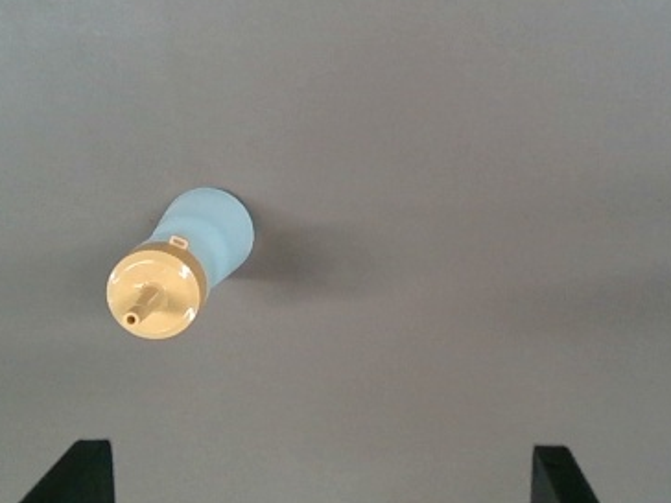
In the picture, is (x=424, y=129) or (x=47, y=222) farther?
(x=47, y=222)

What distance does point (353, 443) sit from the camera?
0.60 m

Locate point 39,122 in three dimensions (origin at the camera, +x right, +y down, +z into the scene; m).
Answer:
(-0.225, -0.099, 0.548)

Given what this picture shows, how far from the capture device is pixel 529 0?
0.50 metres

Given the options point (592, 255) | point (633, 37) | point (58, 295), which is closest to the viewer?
point (633, 37)

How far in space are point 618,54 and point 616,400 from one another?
0.912 feet

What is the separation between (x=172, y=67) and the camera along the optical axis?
53.0cm

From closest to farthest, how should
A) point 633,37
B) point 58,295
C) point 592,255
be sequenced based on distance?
point 633,37
point 592,255
point 58,295

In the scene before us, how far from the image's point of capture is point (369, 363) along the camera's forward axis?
58.4cm

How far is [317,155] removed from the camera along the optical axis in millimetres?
541

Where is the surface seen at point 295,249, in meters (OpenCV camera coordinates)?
(-0.030, -0.002, 0.562)

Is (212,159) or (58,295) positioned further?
(58,295)

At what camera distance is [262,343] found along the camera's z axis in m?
0.58

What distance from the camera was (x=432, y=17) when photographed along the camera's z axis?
50.8cm

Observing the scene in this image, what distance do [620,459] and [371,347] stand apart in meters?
0.23

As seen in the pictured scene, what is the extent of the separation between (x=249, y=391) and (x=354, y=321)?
0.347 feet

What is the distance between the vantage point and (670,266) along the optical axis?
1.793ft

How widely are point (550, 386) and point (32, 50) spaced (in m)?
0.48

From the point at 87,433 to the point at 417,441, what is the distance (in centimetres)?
27.5

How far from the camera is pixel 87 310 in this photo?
23.11 inches

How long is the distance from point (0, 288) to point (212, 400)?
7.56 inches

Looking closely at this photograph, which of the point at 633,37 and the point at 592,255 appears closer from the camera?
the point at 633,37

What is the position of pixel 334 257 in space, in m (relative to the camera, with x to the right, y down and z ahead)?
(0.000, 0.004, 0.562)
